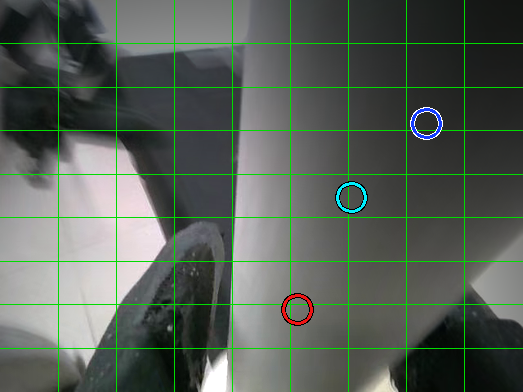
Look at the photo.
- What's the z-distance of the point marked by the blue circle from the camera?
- Along the camera's viewing axis, the point marked by the blue circle is 4.7 cm out.
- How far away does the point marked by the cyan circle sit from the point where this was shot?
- Relative to the camera, the point marked by the cyan circle sits at a depth of 5.2 cm.
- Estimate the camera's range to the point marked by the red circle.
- The point marked by the red circle is at a depth of 6.3 cm.
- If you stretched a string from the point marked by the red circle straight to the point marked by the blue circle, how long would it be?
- The actual distance between the point marked by the red circle and the point marked by the blue circle is close to 4.0 cm.
